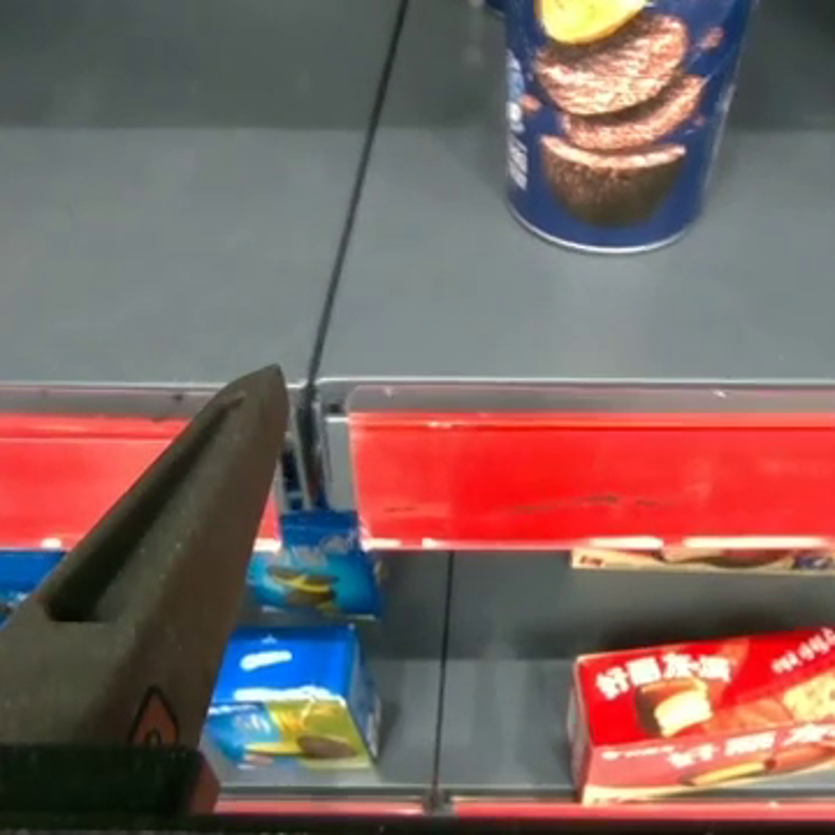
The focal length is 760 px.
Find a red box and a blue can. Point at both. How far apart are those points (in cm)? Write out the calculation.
Red box: pixel (701, 715), depth ≈ 44.7 cm
Blue can: pixel (622, 66), depth ≈ 20.5 cm
Difference across the image ≈ 28.4 cm
Depth difference = 44.7 - 20.5 = 24.2 cm
Distance = √(difference across the image² + depth difference²) = √(28.4² + 24.2²) = 37.3 cm
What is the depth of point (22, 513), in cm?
21.2
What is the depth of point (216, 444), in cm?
10.1
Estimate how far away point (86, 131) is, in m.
0.287
